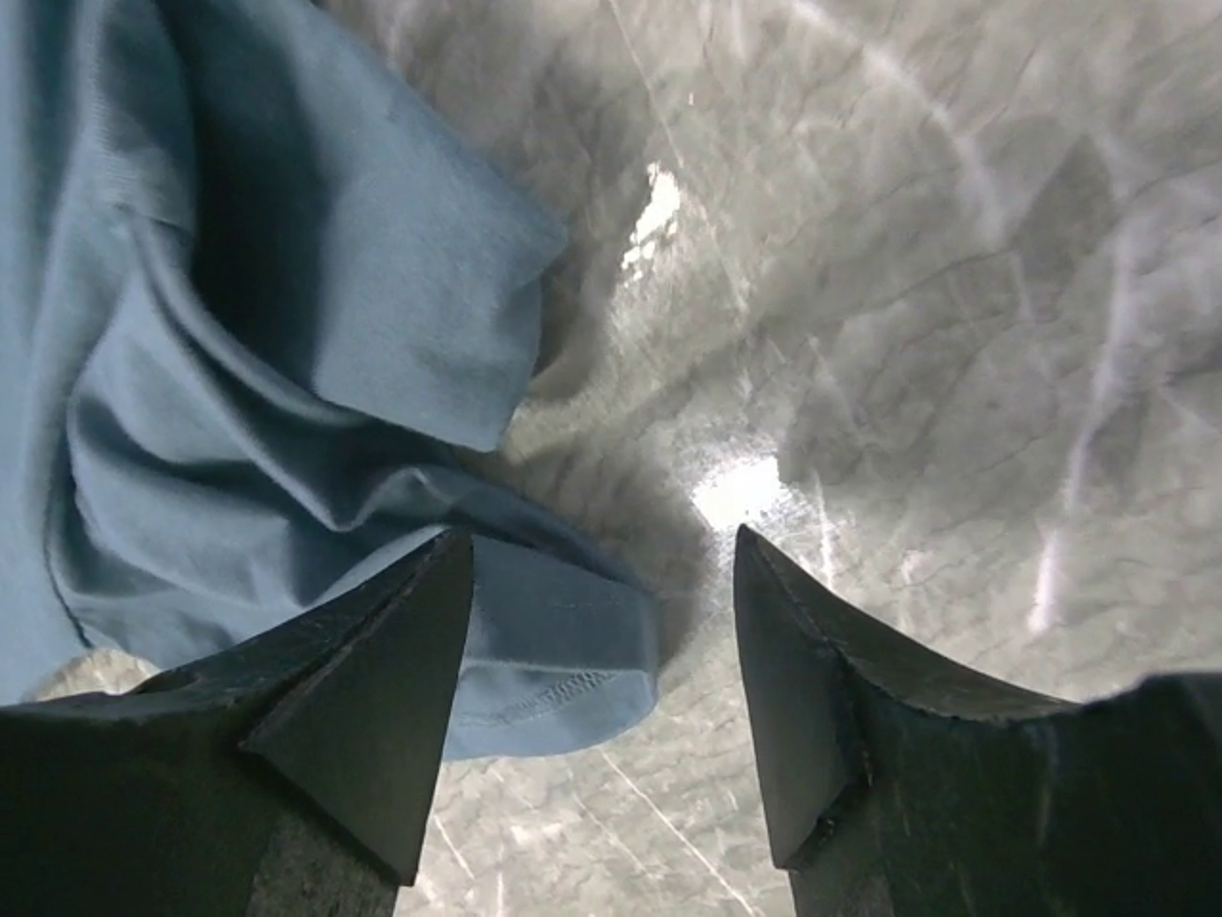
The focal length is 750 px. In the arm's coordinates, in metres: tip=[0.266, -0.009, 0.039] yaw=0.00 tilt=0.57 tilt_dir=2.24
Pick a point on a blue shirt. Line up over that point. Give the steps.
Blue shirt: at (289, 344)
Spot straight below the gripper: (653, 481)
Offset right in the picture ≈ -0.072 m
Offset up in the picture ≈ 0.034 m
Picture right, in the arm's axes = (cos(yaw), sin(yaw)) = (cos(0.00), sin(0.00)) = (1.000, 0.000)
Picture up, in the arm's axes = (-sin(yaw), cos(yaw)) = (0.000, 1.000)
Move = offset right × picture right + offset up × picture up = -0.072 × (1.000, 0.000) + 0.034 × (0.000, 1.000) = (-0.072, 0.034) m
Goal = tip + move = (0.266, -0.009) + (-0.072, 0.034) = (0.194, 0.025) m
Length of the move = √((-0.072)² + 0.034²) = 0.080 m
Already lined up (within 0.02 m)? 0.080 ≥ 0.02, so no
